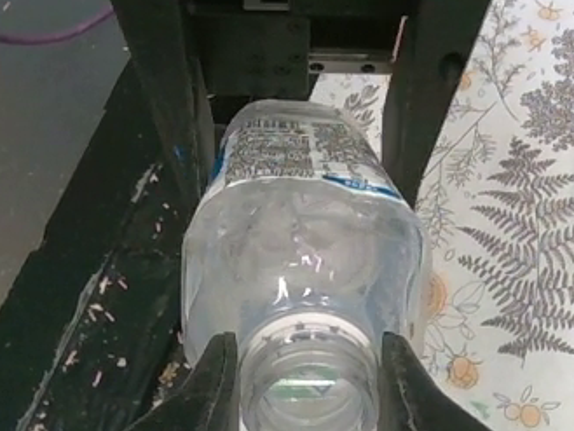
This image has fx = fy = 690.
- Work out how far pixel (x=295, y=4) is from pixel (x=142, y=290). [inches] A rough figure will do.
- 11 inches.
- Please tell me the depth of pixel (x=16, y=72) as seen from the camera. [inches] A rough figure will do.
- 22 inches.
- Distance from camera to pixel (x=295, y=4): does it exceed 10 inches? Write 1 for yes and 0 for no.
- 0
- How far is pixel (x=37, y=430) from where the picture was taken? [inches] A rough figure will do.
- 16 inches.
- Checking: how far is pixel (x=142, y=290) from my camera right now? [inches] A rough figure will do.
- 18 inches.
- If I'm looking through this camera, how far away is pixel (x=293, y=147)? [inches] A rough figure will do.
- 8 inches.
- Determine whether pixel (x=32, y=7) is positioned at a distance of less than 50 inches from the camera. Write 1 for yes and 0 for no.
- 1
